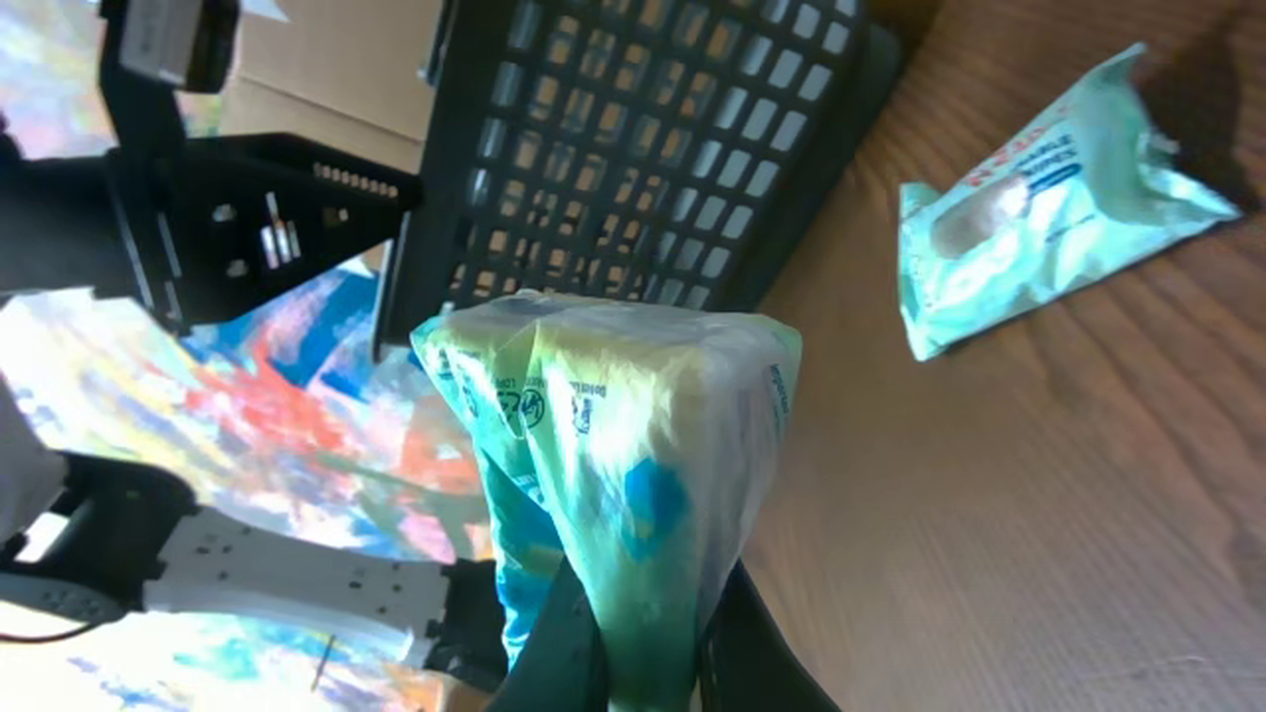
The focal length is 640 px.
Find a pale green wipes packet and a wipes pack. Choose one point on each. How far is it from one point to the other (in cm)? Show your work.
Pale green wipes packet: at (1075, 204), depth ≈ 21.4 cm
Wipes pack: at (618, 398), depth ≈ 7.0 cm
Gap in the image plane ≈ 16.2 cm
Depth gap = 21.4 - 7.0 = 14.4 cm
Total distance = sqrt(gap in the image plane^2 + depth gap^2) = sqrt(16.2^2 + 14.4^2) = 21.7 cm
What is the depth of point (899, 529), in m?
0.292
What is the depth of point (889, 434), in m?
0.318
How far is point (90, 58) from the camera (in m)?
0.823
